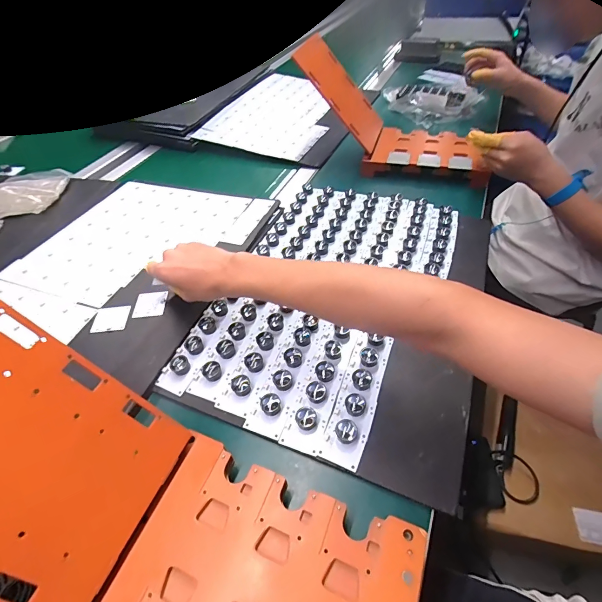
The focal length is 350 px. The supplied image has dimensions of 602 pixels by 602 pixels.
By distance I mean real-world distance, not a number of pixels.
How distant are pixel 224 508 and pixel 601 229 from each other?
2.320 feet

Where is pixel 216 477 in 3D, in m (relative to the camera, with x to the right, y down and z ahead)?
(-0.081, 0.169, 0.337)

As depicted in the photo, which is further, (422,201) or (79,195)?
(79,195)

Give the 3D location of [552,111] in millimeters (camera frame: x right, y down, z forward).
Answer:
(539, -406, 753)

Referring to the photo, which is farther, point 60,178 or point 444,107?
point 444,107

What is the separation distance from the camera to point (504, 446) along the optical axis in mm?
845

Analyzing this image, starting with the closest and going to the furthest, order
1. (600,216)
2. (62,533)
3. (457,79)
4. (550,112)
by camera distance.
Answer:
(62,533)
(600,216)
(550,112)
(457,79)

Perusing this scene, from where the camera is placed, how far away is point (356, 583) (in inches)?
10.91

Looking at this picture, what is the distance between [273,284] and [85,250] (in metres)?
0.437

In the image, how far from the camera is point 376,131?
30.01 inches

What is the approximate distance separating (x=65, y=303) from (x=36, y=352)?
286 mm

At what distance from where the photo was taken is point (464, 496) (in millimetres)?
785

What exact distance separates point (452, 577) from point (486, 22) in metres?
1.570

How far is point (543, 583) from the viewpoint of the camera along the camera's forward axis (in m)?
0.831

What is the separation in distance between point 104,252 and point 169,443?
0.408m

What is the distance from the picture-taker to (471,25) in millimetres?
1229

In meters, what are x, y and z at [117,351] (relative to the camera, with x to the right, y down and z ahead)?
(-0.244, 0.066, 0.467)

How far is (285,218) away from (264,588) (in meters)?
0.524

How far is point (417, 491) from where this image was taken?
1.128 ft

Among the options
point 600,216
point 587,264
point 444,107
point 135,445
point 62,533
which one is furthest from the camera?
point 444,107

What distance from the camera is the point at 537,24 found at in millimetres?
1561

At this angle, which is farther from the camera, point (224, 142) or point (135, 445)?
point (224, 142)

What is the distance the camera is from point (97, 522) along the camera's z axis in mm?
285
